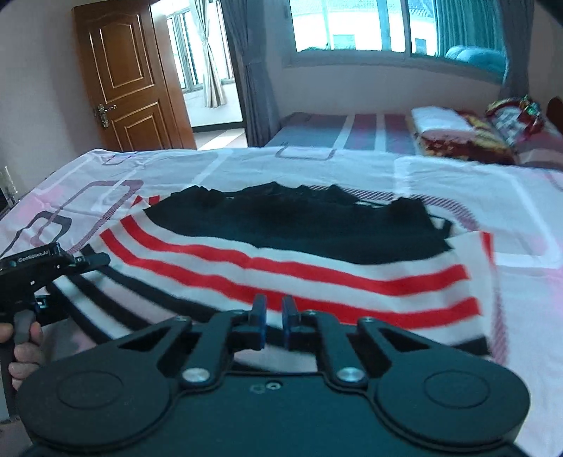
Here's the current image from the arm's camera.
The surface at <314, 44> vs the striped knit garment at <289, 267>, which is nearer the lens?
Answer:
Comparing the surface at <314, 44> and the striped knit garment at <289, 267>, the smaller distance from the camera belongs to the striped knit garment at <289, 267>.
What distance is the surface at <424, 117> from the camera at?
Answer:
The range from the camera to the surface at <424, 117> is 111.8 centimeters.
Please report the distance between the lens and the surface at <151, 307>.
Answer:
The distance from the camera to the surface at <151, 307> comes out to 22.5 centimeters.
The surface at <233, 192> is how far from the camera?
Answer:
The surface at <233, 192> appears at a camera distance of 37.9 centimeters.
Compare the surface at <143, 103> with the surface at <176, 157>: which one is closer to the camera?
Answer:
Between the surface at <143, 103> and the surface at <176, 157>, the one that comes first in depth is the surface at <176, 157>.
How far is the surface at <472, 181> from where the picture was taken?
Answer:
In camera coordinates, the surface at <472, 181> has a depth of 32.6 centimeters.
